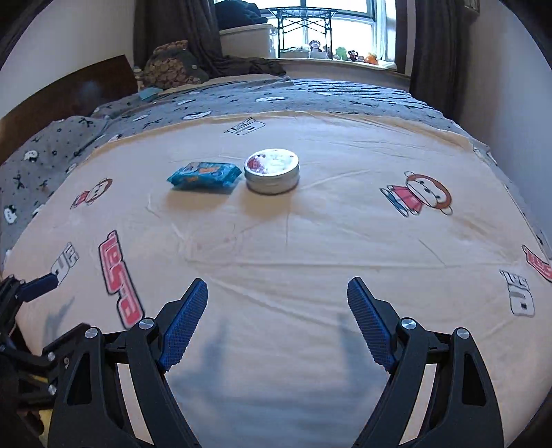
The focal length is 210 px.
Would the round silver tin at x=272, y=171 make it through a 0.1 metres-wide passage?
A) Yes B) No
A) Yes
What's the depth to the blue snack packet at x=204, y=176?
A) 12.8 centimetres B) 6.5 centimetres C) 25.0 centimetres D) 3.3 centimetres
C) 25.0 centimetres
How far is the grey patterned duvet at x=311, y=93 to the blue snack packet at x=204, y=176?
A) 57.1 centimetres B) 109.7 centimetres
A) 57.1 centimetres
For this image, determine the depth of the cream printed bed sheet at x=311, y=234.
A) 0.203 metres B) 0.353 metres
A) 0.203 metres
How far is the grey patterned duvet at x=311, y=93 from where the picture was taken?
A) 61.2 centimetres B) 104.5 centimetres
A) 61.2 centimetres
